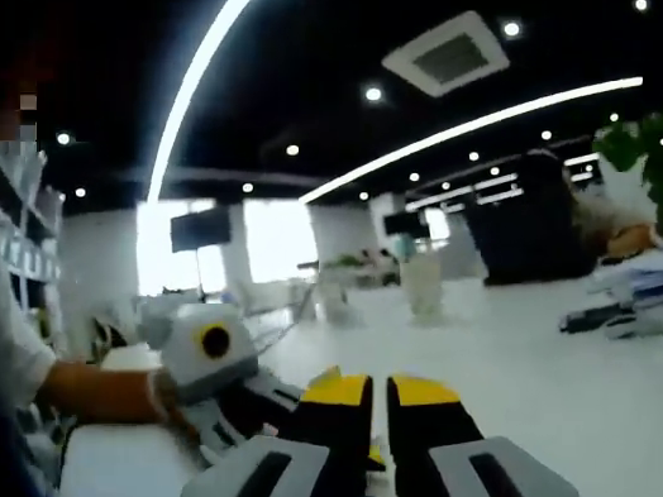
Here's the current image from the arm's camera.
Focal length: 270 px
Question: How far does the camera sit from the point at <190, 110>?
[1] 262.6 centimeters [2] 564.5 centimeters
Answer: 1

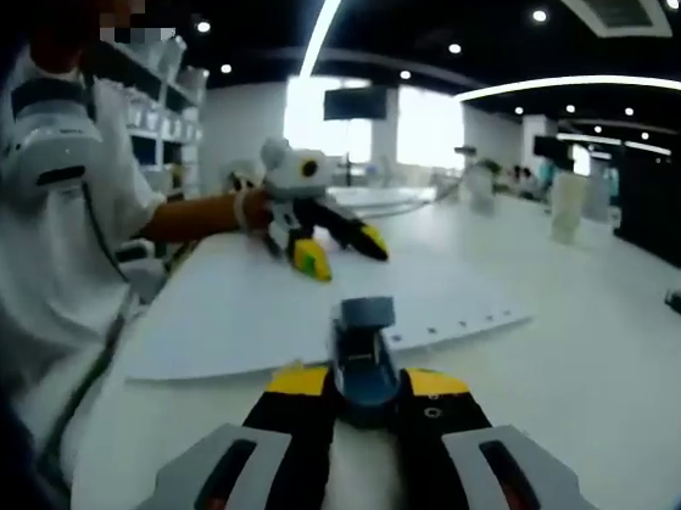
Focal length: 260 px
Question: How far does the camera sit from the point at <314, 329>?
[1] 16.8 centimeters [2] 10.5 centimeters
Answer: 1

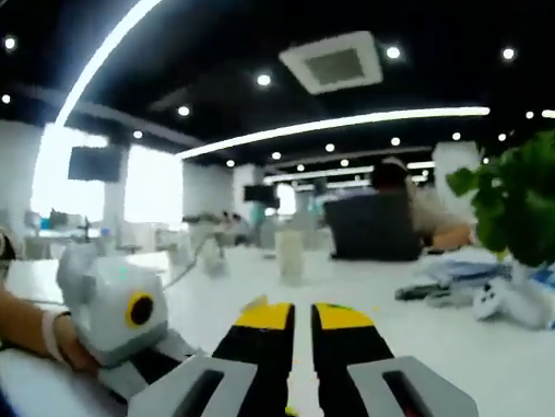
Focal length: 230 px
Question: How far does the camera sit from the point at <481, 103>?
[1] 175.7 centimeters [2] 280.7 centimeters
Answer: 2

